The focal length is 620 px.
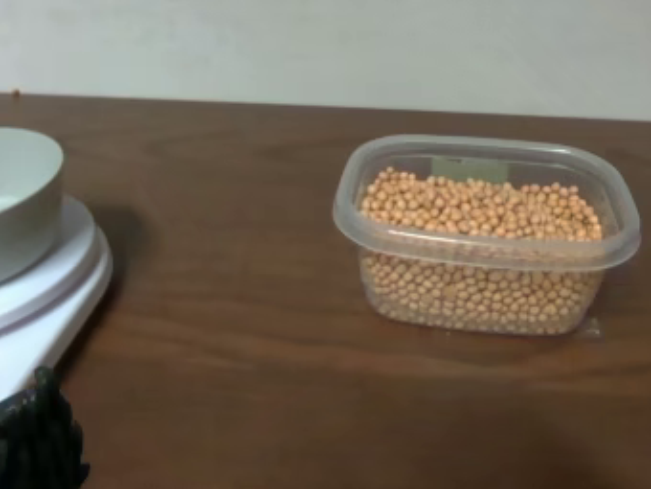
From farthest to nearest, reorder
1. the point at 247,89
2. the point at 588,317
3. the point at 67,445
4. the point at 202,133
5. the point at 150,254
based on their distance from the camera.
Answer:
the point at 247,89
the point at 202,133
the point at 150,254
the point at 588,317
the point at 67,445

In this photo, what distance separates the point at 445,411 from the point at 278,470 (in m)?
0.084

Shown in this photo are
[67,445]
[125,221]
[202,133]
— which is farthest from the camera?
[202,133]

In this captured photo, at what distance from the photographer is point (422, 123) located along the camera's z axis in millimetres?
575

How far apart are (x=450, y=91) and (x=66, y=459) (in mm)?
543

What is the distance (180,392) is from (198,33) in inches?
15.22

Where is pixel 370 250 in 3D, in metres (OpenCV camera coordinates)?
(0.024, 0.003, 0.319)

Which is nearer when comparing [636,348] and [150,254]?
[636,348]

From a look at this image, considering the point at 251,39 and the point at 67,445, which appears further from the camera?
the point at 251,39

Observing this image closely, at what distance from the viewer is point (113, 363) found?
339mm

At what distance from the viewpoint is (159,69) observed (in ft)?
2.024

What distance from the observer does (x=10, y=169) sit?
0.383 meters

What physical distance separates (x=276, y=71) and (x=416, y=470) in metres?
0.429

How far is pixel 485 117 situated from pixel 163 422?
41.6cm

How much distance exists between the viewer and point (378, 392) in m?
0.316

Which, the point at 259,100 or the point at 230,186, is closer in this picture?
the point at 230,186

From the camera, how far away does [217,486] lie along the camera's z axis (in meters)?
0.277

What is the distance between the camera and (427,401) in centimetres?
30.8

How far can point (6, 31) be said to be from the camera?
615mm

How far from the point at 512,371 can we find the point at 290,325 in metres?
0.124

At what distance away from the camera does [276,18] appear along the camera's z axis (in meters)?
0.570

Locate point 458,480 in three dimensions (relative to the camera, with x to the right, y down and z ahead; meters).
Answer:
(0.058, 0.102, 0.273)

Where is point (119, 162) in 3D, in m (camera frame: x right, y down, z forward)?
(-0.171, -0.070, 0.530)
